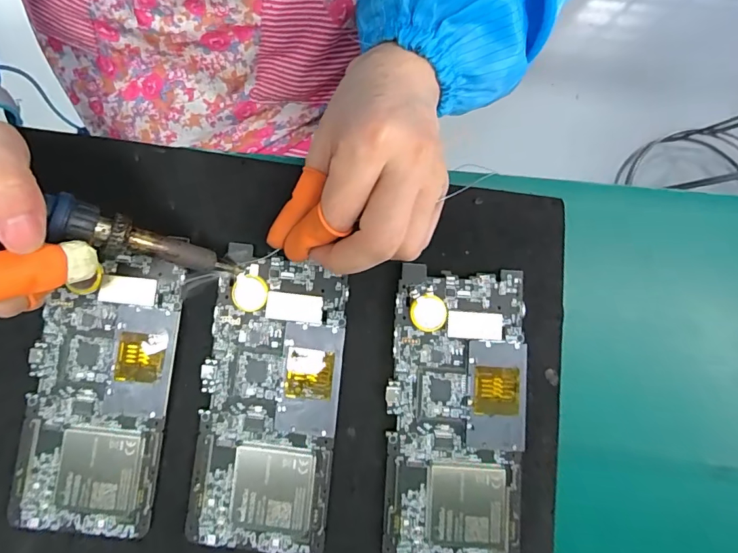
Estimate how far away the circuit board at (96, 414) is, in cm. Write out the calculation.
Opposite edges: (122, 256), (84, 534)
True span ≈ 14.9 cm
Span in pixels = sqrt((122 - 84)^2 + (534 - 256)^2) = 281 px
Focal length ≈ 440 px
Distance = focal length * true span / span in pixels = 440 * 14.9 / 281 = 23.3 cm
